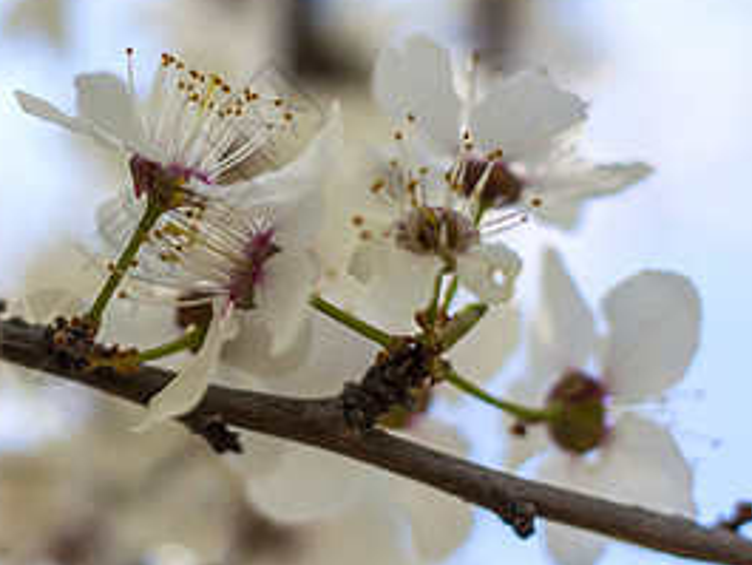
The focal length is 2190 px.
<question>How much distance lies between the point at (x=299, y=376) and the green flower stem at (x=126, y=262), point to point?</question>
<answer>1.9 centimetres</answer>
<question>What depth does the camera see the green flower stem at (x=126, y=262) at?</question>
<answer>15.9 centimetres.</answer>
<question>Estimate the camera's range to the dark branch knot at (x=387, y=384).</question>
<answer>16.0 centimetres from the camera.</answer>
<question>please estimate depth for the blurred white flower at (x=608, y=396)</question>
<answer>It's about 18.3 centimetres away.</answer>
<question>How far is the point at (x=608, y=401) from where the picture was taken?</question>
<answer>The point at (x=608, y=401) sits about 18.3 centimetres away.</answer>
<question>What's the depth of the point at (x=299, y=376) in this frame?</question>
<answer>It's roughly 17.0 centimetres from the lens.</answer>
<question>How far is the blurred white flower at (x=608, y=396) away from the dark branch knot at (x=387, y=384)?</question>
<answer>roughly 3.1 centimetres</answer>
<question>Depth reading at the point at (x=549, y=197)?</question>
<answer>It's roughly 17.7 centimetres from the lens.</answer>
